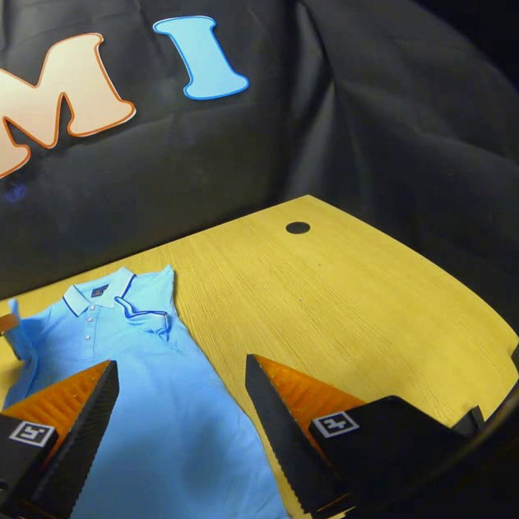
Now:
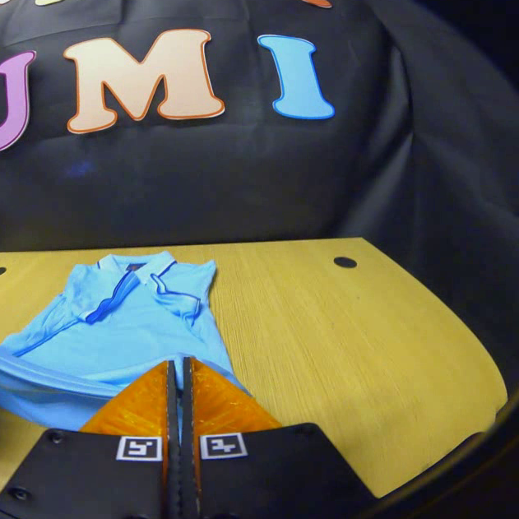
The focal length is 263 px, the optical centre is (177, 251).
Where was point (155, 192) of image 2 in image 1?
[91, 212]
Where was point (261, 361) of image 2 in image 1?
[243, 358]
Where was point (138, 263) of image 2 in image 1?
[101, 287]
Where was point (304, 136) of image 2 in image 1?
[224, 114]
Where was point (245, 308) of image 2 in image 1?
[214, 308]
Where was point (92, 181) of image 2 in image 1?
[27, 218]
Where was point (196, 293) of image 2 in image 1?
[161, 306]
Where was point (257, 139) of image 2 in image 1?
[177, 130]
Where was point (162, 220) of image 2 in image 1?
[108, 236]
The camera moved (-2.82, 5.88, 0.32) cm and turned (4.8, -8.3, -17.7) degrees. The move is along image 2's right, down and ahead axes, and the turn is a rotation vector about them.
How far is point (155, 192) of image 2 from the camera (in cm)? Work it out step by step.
Match in image 1: (91, 212)
Lens distortion: too large to triangulate
Estimated depth ≈ 58.7 cm
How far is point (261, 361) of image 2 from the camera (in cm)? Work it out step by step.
Match in image 1: (243, 358)
Lens distortion: too large to triangulate
Estimated depth ≈ 28.4 cm
